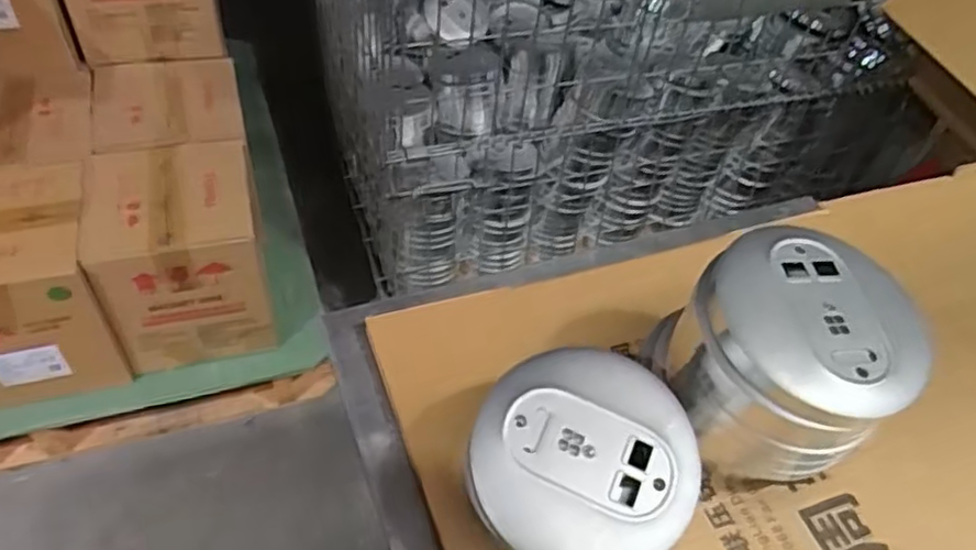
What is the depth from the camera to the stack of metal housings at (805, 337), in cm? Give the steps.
Edge pixels: (701, 452), (905, 290)
Actual size across the line of sight ≈ 17.3 cm
Apparent size = √((905 − 701)² + (452 − 290)²) = 260 px
Focal length ≈ 730 px
Distance = focal length × actual size ÷ apparent size = 730 × 17.3 ÷ 260 = 48.6 cm
